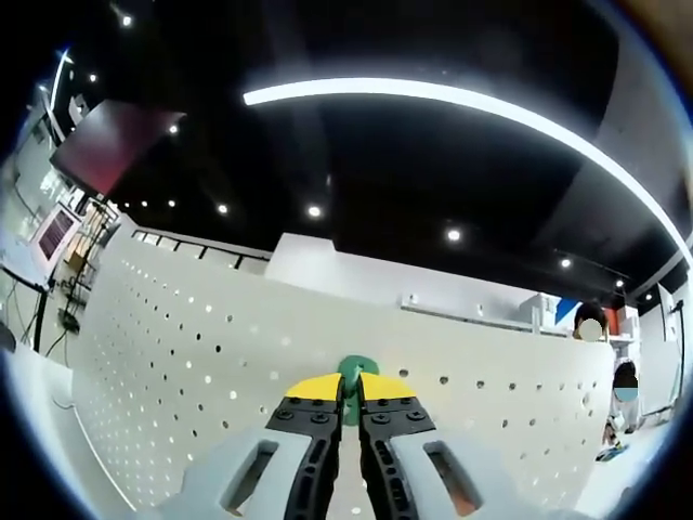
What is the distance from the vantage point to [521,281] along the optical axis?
2.51 m

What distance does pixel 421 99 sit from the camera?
109.2 centimetres

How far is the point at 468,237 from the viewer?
239.4 centimetres

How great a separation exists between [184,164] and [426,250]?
363.8 cm

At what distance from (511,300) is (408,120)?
2.47 metres

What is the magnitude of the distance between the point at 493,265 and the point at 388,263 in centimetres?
140.3

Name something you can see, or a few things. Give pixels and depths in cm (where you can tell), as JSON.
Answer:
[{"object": "green hook assembly", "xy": [356, 375]}, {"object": "plate", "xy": [196, 358], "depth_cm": 14.0}]

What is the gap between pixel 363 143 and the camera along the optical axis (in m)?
1.86

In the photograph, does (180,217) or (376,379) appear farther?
(180,217)

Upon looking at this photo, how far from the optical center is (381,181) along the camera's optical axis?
215.2cm

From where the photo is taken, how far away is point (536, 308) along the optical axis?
1.82 meters

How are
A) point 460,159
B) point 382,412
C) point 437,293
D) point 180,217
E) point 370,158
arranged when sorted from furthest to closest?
1. point 180,217
2. point 437,293
3. point 370,158
4. point 460,159
5. point 382,412

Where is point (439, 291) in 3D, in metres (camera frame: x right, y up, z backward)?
(1.084, -0.290, -2.640)

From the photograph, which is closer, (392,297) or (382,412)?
(382,412)

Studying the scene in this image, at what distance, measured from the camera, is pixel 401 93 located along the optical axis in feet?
3.59

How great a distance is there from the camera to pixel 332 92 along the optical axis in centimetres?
119.1

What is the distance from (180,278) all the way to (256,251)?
3.92 meters

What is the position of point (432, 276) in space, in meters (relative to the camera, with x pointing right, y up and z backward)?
(1.038, -0.108, -2.757)
